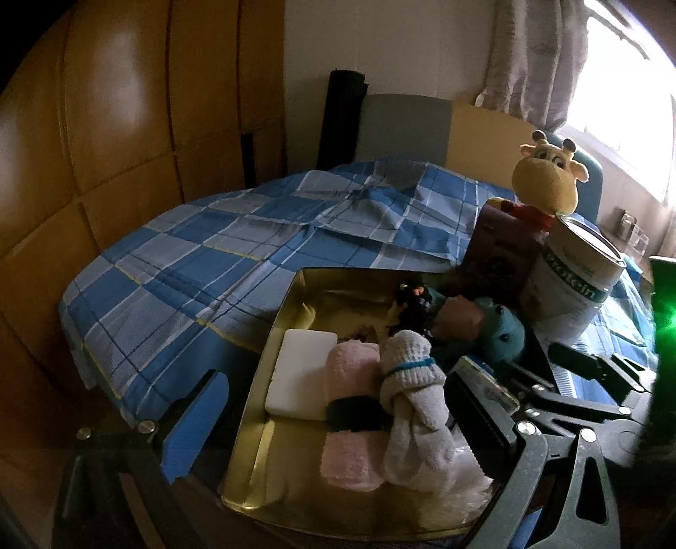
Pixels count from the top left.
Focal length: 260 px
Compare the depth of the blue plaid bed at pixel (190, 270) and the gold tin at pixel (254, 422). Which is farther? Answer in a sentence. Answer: Of the blue plaid bed at pixel (190, 270) and the gold tin at pixel (254, 422), the one sitting further away is the blue plaid bed.
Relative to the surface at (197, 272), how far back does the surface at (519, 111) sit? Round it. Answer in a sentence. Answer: The camera's distance to the surface at (519, 111) is greater than its distance to the surface at (197, 272) by 30 centimetres.
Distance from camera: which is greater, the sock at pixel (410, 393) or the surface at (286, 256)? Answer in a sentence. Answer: Out of the sock at pixel (410, 393) and the surface at (286, 256), the one further from the camera is the surface at (286, 256).
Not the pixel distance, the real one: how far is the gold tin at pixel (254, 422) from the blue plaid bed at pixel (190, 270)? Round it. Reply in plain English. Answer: Straight-line distance, the gold tin at pixel (254, 422) to the blue plaid bed at pixel (190, 270): 32 centimetres.
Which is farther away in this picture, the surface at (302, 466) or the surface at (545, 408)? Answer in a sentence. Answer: Out of the surface at (302, 466) and the surface at (545, 408), the one further from the camera is the surface at (302, 466).
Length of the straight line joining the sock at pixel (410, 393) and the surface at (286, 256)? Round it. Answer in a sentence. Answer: Measured in 3D, the distance from the sock at pixel (410, 393) to the surface at (286, 256) is 33 centimetres.
